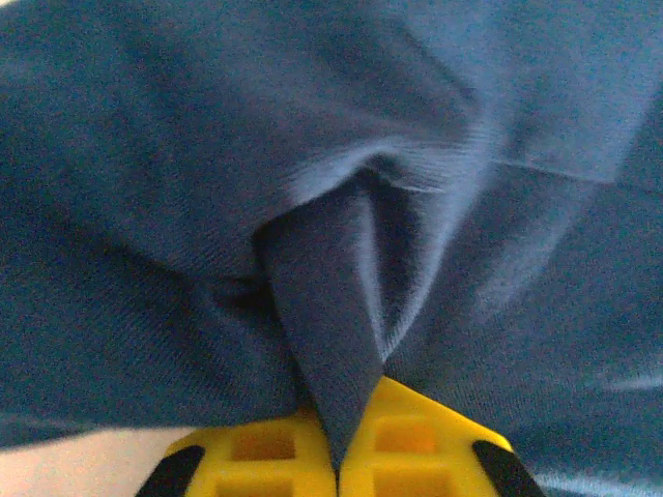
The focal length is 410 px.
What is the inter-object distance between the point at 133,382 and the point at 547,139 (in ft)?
0.327

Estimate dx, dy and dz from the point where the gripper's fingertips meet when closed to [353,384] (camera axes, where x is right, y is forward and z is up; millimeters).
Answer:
(2, -27, 12)

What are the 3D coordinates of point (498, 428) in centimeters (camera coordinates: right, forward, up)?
(3.6, 8.7, -3.9)

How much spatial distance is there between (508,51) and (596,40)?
0.078 feet

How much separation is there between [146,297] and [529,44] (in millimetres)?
99

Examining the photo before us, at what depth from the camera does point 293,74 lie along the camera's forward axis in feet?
0.253

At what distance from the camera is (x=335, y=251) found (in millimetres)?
72

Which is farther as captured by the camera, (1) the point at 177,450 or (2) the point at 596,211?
(2) the point at 596,211

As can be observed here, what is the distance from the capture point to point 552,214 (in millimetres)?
93

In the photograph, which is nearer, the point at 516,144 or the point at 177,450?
the point at 177,450

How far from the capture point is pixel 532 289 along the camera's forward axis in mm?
90

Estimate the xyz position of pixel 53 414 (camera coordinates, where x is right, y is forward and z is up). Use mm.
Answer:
(-46, 66, -27)

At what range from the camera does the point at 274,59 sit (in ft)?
0.255

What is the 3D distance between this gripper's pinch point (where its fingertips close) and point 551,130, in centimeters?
8.0

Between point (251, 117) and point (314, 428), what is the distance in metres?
0.055

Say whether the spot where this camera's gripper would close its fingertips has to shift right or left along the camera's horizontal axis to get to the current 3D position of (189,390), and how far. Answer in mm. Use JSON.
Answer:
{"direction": "left", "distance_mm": 25}

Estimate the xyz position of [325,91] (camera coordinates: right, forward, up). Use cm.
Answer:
(-0.1, 7.7, 3.0)

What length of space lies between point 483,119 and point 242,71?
51 mm

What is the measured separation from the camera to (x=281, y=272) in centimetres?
7.0

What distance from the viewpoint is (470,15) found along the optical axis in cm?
9.0

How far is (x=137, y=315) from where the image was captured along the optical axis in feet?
0.222

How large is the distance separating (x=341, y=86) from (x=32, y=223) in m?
0.061

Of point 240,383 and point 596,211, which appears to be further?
point 596,211

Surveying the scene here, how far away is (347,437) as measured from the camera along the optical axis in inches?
2.49
